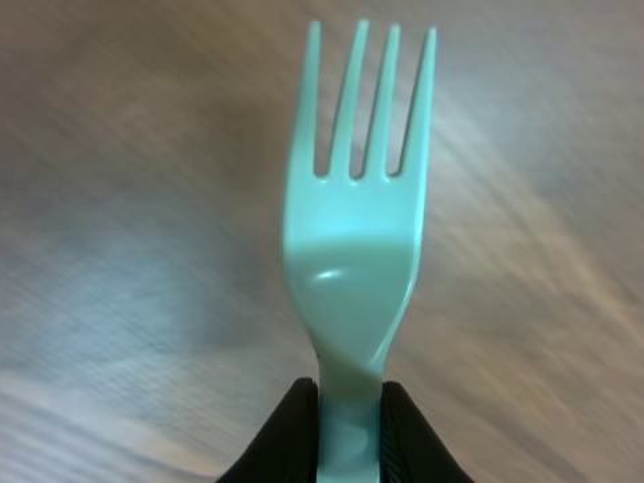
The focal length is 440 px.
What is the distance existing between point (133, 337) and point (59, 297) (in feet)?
0.088

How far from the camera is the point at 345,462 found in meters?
0.080

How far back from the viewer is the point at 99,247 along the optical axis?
5.67 inches

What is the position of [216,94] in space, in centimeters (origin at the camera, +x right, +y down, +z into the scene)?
(-3.1, -4.4, 13.1)

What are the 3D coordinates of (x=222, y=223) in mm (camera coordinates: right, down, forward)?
(-32, -6, 144)

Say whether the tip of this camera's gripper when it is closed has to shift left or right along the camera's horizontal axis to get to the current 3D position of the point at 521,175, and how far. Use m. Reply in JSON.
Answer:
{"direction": "right", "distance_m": 0.064}

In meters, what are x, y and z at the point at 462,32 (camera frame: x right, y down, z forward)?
(0.043, -0.064, 0.130)

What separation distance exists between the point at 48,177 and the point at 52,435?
9.8cm

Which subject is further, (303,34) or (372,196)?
(303,34)

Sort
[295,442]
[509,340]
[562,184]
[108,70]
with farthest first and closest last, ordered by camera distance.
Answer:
[509,340] > [562,184] > [108,70] > [295,442]

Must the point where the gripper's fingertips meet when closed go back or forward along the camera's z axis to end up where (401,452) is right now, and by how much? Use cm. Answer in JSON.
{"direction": "back", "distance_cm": 3.1}

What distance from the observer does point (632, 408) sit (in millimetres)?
189

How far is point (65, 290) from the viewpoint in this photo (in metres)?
0.148

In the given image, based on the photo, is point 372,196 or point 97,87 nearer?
point 372,196

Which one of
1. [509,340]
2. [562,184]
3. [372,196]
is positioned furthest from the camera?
[509,340]

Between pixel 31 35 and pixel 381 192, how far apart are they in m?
0.107

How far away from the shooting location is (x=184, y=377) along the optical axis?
163 mm

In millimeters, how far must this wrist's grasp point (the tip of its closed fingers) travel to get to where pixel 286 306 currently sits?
65

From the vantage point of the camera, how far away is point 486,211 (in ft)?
0.494

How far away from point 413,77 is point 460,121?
2.1cm

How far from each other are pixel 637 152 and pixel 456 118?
70 mm

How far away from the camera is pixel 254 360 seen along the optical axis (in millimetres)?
163

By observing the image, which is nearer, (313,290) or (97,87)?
(313,290)

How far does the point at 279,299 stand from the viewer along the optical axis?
15.5 cm

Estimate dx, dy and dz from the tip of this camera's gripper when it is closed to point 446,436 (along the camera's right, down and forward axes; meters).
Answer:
(0.048, 0.050, 0.089)

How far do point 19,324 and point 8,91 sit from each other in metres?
0.074

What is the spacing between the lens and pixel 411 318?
0.163m
